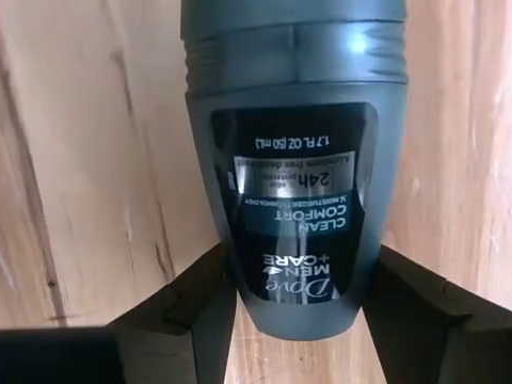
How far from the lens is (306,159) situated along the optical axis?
0.066m

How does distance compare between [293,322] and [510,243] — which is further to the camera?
[510,243]

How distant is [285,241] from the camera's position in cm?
7.4

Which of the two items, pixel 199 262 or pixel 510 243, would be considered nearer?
pixel 199 262

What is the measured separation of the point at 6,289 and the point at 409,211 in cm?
12.6

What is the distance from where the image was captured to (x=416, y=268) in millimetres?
81

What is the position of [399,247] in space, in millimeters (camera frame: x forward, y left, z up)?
(109, -46, -18)

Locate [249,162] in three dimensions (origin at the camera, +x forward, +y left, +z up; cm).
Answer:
(6.9, 0.1, 0.6)

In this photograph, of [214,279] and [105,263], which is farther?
[105,263]

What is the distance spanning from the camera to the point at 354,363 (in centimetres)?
11.8

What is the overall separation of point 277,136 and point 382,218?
1.27 inches

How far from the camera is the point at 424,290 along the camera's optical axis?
0.227ft

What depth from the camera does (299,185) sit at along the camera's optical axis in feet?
0.223

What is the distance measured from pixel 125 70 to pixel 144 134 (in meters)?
0.018

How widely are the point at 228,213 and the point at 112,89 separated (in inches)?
2.06

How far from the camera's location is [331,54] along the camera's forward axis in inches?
2.37

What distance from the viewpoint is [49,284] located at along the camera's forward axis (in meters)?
0.106
